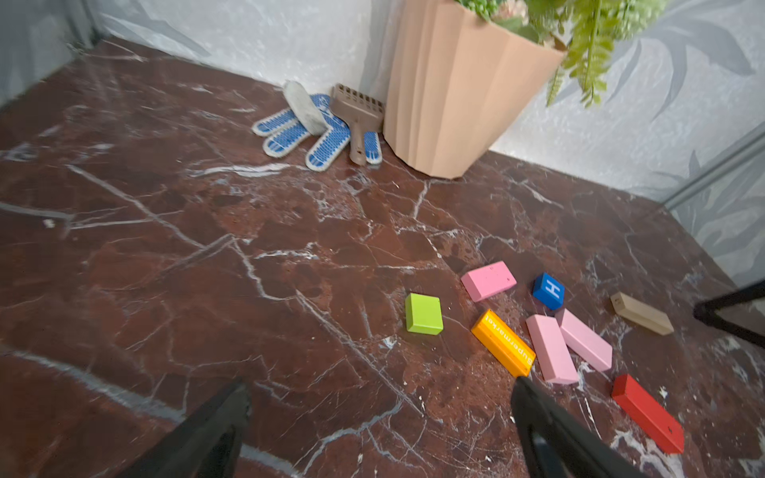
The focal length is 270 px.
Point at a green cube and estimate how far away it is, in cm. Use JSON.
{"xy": [424, 314], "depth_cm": 24.7}
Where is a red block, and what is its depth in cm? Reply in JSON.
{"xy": [648, 414], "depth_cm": 26.4}
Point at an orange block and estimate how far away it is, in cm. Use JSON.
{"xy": [502, 343], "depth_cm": 25.6}
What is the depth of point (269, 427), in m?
0.178
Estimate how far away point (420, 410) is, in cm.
21.3
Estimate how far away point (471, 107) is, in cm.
30.9
